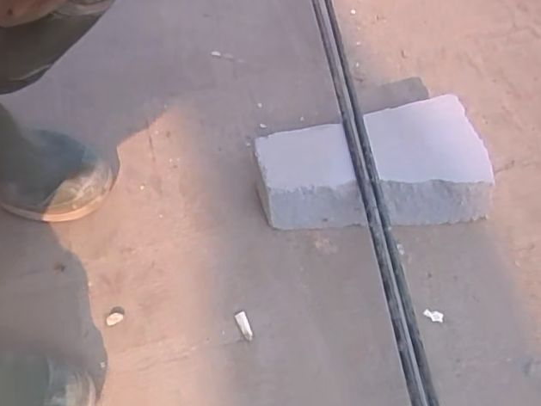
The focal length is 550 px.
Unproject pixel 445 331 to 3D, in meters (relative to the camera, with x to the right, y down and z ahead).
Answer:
(0.169, 0.124, 0.532)

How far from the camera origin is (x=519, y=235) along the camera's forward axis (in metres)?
0.597

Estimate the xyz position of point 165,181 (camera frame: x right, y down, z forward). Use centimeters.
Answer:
(-12.1, -2.4, 64.0)

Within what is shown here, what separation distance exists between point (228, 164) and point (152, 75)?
0.184m

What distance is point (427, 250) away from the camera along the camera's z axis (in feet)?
1.903

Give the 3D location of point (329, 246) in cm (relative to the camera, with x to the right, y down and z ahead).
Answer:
(6.3, 4.6, 58.9)

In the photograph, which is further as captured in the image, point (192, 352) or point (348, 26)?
point (348, 26)

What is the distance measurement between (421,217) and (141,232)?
0.301 m

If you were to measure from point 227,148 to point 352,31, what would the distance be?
0.836 ft

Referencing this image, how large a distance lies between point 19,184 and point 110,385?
0.230 m

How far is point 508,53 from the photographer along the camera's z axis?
731 millimetres

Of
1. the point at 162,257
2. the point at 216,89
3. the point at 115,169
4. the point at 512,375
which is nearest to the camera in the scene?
the point at 512,375

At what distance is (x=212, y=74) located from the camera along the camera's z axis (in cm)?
73.1

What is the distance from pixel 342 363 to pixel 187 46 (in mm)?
476

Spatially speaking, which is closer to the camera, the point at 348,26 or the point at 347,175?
the point at 347,175

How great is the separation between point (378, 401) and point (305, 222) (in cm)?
18.9

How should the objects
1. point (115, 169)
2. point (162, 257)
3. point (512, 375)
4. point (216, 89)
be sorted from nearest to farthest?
point (512, 375), point (162, 257), point (115, 169), point (216, 89)

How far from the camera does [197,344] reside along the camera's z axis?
534mm

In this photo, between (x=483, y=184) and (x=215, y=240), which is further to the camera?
(x=215, y=240)

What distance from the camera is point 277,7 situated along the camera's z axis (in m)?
0.804

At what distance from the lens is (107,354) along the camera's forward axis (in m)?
0.531

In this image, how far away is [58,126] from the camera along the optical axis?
70.7cm

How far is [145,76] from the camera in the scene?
29.05 inches
